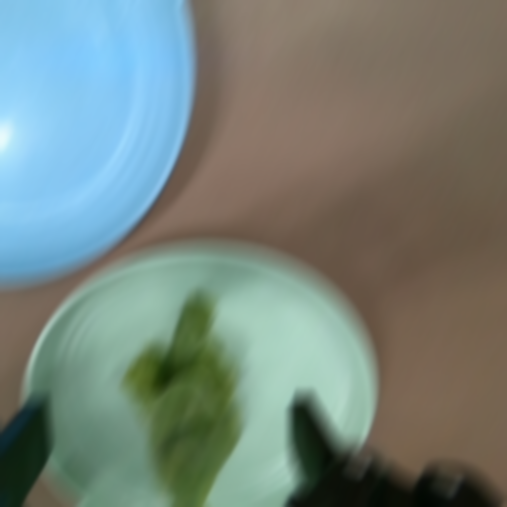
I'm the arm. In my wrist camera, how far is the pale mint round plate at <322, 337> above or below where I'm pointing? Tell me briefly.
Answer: Approximately 0.6 cm up.
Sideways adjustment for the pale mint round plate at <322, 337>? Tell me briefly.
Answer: About 8.1 cm right, I think.
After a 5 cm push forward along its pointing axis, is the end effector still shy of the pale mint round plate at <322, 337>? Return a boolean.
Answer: true
